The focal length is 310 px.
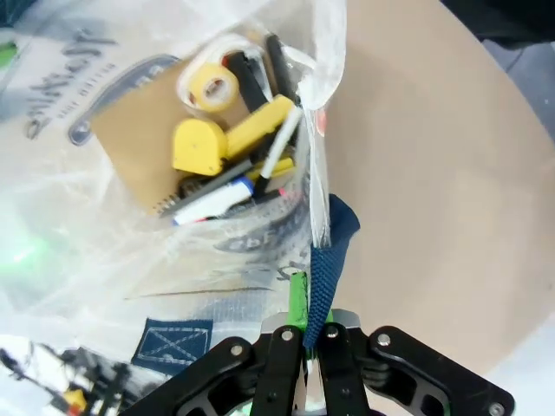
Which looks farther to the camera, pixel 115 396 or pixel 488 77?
pixel 115 396

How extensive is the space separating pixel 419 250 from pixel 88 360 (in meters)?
0.931

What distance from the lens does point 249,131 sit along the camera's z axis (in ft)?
0.996

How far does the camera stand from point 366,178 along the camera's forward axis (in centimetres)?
36.5

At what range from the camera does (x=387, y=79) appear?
318mm

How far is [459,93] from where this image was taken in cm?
31.4

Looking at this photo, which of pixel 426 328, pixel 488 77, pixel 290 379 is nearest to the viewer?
pixel 290 379

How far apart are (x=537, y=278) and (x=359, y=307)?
0.327 metres

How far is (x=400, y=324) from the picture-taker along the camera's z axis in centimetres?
44.3

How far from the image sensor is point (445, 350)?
0.462 meters

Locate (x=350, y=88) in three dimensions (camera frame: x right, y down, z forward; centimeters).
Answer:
(8.1, -14.1, 32.7)

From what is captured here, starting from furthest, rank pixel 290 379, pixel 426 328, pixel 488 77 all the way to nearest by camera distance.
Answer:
pixel 426 328, pixel 488 77, pixel 290 379

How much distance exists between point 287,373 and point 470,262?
0.417 m

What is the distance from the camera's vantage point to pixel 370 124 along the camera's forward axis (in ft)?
1.115

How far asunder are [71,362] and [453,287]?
40.03 inches

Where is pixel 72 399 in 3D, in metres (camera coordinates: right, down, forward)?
(-0.630, 0.568, 0.689)

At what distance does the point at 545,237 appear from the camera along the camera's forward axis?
1.213ft

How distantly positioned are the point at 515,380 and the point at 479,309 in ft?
1.049

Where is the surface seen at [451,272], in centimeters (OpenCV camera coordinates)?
(25.1, 8.5, 40.4)

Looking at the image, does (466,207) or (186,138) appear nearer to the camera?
(186,138)

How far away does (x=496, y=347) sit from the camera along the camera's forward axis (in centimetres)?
45.8

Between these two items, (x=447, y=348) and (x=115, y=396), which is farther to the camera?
(x=115, y=396)

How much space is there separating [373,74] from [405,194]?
0.151 meters
